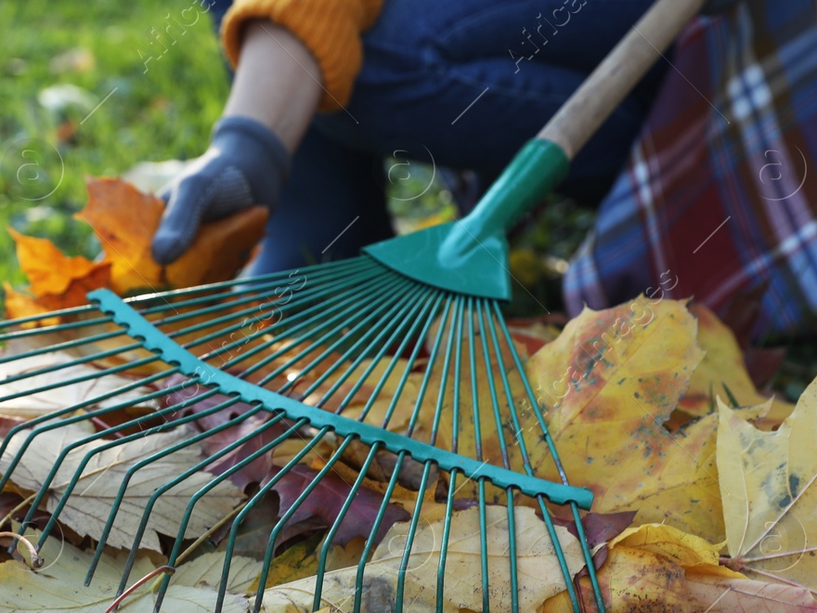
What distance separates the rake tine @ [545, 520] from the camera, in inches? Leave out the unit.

29.5

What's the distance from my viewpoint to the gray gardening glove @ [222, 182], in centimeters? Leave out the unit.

100.5

